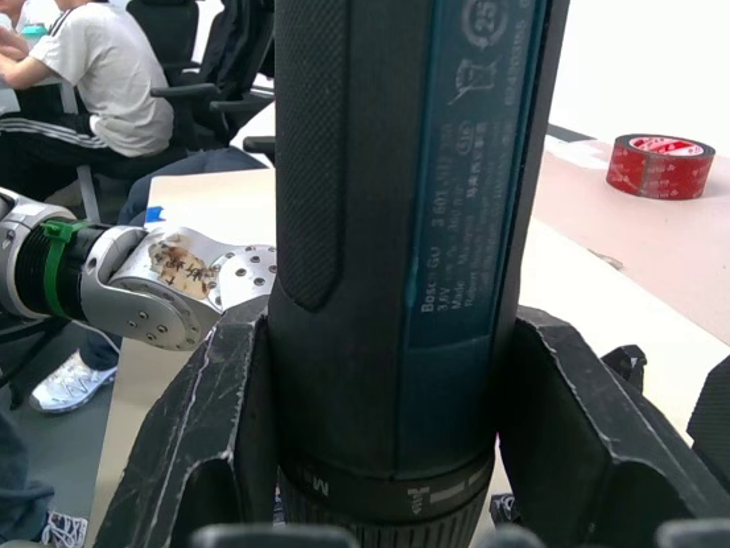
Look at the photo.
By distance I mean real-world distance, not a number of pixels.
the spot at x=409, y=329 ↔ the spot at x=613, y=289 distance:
15in
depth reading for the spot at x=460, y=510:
3in
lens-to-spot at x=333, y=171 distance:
2in
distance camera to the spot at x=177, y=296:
10in
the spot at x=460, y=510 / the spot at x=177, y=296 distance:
8in
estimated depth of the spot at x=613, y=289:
16in
